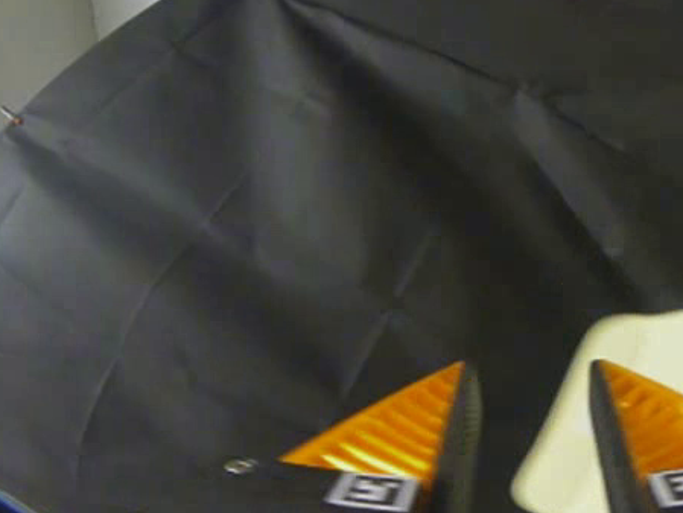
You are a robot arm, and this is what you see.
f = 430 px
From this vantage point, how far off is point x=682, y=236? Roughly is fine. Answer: About 24 in.
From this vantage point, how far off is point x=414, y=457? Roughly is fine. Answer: About 4 in.
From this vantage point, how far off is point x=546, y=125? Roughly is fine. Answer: About 27 in.
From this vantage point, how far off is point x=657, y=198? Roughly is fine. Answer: About 25 in.
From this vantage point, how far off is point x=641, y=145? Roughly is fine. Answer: About 24 in.
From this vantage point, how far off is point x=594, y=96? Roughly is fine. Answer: About 24 in.
